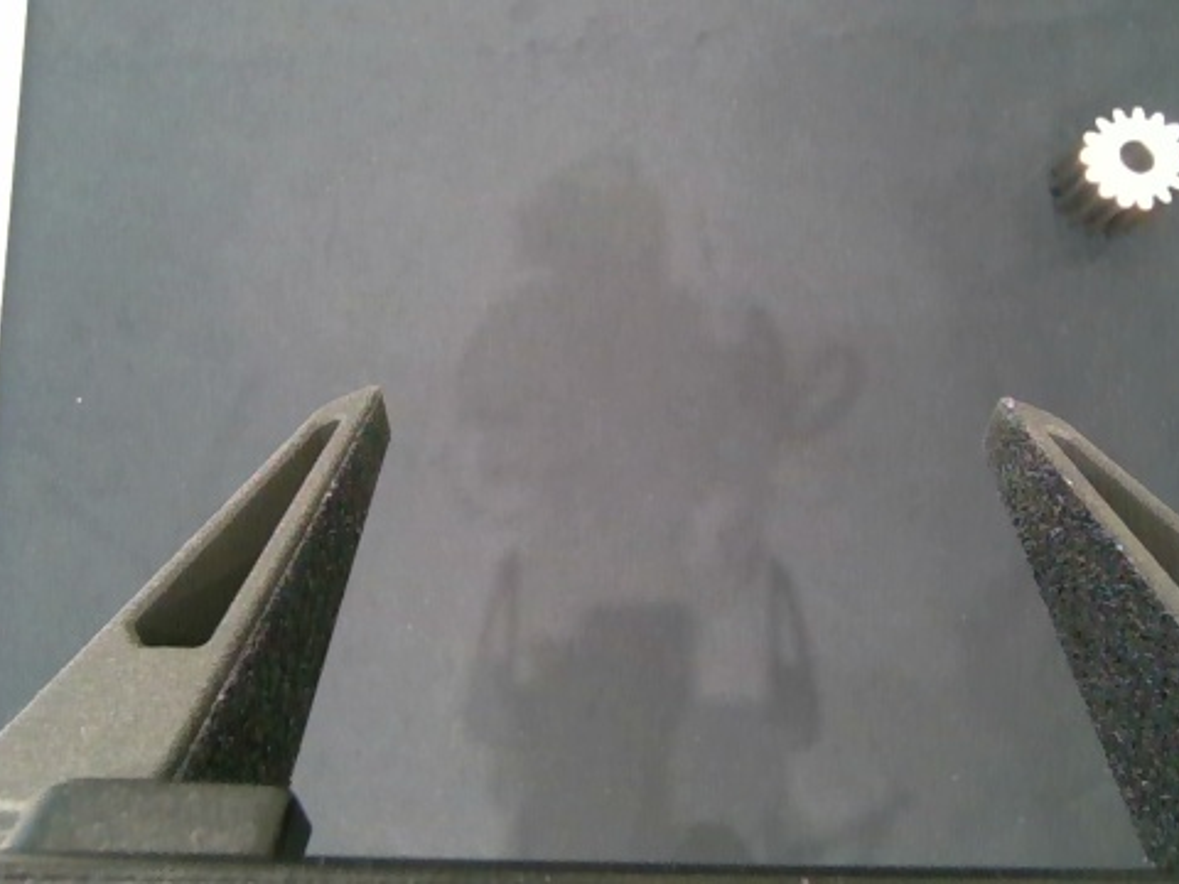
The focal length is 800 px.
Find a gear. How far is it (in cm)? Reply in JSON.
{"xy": [1121, 175], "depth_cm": 30.5}
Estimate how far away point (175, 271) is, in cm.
32.4
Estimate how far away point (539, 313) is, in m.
0.323
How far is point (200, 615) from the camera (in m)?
0.084
